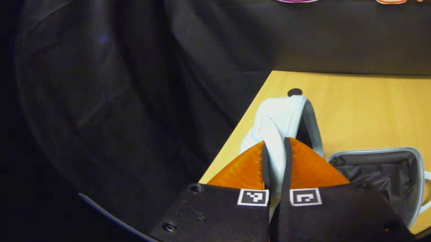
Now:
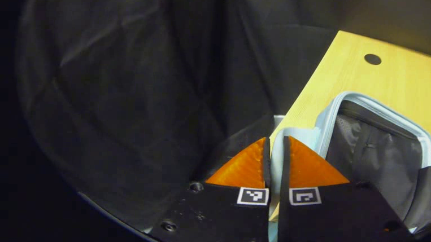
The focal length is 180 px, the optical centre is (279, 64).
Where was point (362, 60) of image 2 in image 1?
[285, 95]
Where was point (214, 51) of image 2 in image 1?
[178, 103]
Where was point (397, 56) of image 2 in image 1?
[321, 84]
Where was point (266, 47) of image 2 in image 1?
[220, 92]
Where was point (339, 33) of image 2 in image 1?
[272, 72]
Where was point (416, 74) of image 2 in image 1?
[336, 98]
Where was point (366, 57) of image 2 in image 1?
[289, 92]
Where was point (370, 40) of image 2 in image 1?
[298, 74]
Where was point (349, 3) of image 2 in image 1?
[269, 48]
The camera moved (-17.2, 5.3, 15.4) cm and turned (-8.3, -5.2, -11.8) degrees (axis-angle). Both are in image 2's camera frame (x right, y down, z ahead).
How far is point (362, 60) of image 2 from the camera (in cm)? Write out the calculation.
In image 1: (285, 95)
Lens distortion: too large to triangulate
Depth ≈ 47.4 cm
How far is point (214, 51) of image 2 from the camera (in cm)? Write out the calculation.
In image 1: (178, 103)
Lens distortion: too large to triangulate
Depth ≈ 53.7 cm
